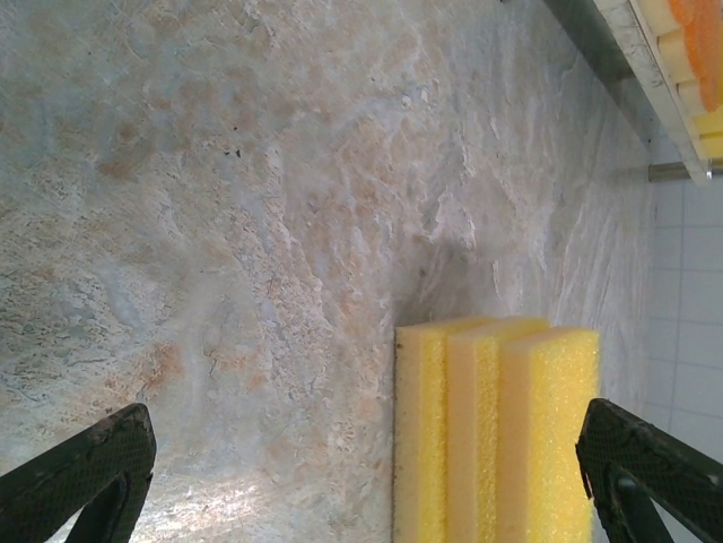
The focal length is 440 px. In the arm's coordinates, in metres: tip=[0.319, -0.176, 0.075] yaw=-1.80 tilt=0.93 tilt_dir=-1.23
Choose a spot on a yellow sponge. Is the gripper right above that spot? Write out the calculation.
Yellow sponge: at (472, 350)
Where the gripper would land: (206, 372)
Error right in the picture ≈ 0.106 m
Error up in the picture ≈ -0.004 m
Picture right, in the arm's axes = (cos(yaw), sin(yaw)) = (cos(-1.80), sin(-1.80)) = (-0.227, -0.974)
Picture up, in the arm's axes = (-sin(yaw), cos(yaw)) = (0.974, -0.227)
Move = error right · picture right + error up · picture up = 0.106 · (-0.227, -0.974) + (-0.004) · (0.974, -0.227) = (-0.028, -0.102) m
Target = tip + move = (0.319, -0.176) + (-0.028, -0.102) = (0.291, -0.278) m
Length of the move = √((-0.028)² + (-0.102)²) = 0.106 m
Lined up (within 0.02 m)? 0.106 ≥ 0.02, so no
